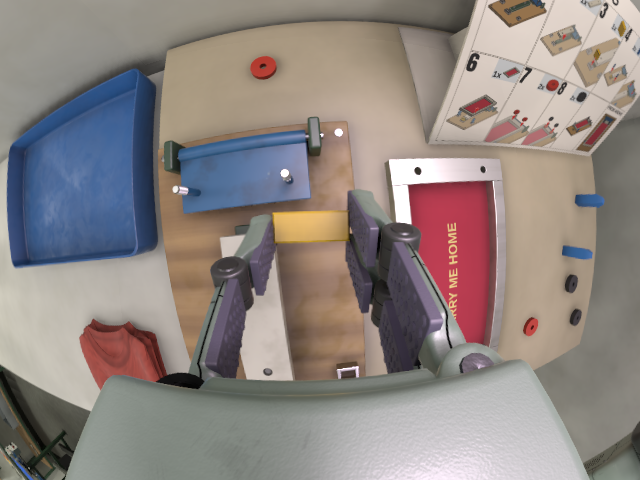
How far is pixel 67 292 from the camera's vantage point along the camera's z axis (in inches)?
13.84

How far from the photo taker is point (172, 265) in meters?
0.29

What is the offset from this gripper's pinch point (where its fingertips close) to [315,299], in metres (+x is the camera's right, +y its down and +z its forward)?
(-0.001, 0.068, 0.167)

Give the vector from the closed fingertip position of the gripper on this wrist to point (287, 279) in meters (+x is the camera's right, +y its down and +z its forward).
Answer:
(-0.033, 0.044, 0.163)

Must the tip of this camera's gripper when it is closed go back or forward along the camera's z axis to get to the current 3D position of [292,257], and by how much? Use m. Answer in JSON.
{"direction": "forward", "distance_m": 0.161}

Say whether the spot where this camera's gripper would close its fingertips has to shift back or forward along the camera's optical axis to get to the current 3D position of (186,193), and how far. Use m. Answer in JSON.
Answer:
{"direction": "forward", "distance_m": 0.090}

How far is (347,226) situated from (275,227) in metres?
0.04

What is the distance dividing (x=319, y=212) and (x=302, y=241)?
17mm

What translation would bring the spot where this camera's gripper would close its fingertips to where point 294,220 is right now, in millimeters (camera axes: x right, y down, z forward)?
(-9, -12, 2)

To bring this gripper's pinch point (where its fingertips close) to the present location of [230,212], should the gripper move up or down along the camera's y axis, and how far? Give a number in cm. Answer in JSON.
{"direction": "up", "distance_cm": 3.3}

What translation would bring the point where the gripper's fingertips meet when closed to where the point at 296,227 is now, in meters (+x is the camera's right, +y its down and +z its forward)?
(-0.008, -0.008, 0.002)

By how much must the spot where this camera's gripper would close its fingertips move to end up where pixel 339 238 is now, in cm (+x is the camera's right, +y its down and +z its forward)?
(1.4, -0.2, 0.4)

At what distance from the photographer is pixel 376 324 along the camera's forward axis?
0.354 ft

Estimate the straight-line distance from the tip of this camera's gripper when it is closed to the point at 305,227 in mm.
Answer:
9

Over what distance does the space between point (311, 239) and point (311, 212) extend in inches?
0.55

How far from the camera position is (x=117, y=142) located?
32.5 cm

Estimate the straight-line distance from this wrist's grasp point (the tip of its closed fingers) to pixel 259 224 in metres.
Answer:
0.03

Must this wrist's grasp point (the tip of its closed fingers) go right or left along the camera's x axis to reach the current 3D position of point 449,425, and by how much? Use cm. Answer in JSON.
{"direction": "right", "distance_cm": 2.3}

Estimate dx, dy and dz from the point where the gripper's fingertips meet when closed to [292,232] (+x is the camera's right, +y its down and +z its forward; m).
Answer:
(-0.010, -0.006, 0.002)

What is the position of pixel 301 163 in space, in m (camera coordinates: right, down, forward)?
(-0.019, -0.077, 0.252)
